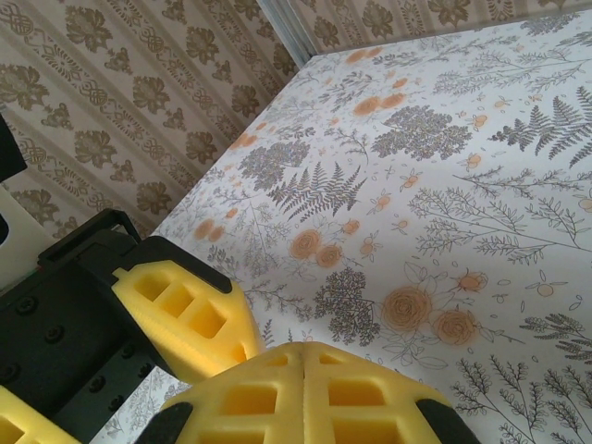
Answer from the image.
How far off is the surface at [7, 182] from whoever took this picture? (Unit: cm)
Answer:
57.7
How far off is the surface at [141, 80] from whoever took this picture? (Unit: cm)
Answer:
65.5
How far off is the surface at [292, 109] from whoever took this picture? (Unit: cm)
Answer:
65.4
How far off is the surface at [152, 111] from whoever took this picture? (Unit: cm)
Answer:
68.0
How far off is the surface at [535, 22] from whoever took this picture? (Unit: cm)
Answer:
42.9
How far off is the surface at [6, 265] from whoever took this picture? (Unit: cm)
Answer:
12.9
